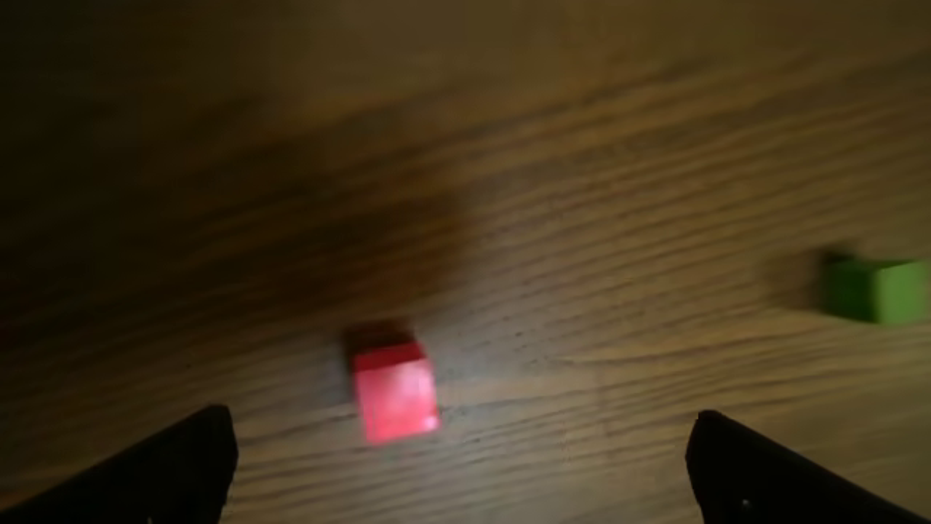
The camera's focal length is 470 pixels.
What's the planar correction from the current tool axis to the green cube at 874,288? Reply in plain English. Aligning the claw with the green cube at 874,288 in the gripper's frame takes 18.0 cm right and 2.9 cm down.
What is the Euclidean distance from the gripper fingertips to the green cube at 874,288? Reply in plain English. The distance separating the green cube at 874,288 from the fingertips is 22.0 cm.
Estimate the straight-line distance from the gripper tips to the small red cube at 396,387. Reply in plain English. The small red cube at 396,387 sits 7.3 cm from the gripper's fingertips.
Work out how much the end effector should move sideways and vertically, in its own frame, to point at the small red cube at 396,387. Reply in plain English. The alignment correction needed for the small red cube at 396,387 in the tool frame is 2.5 cm left and 3.9 cm down.
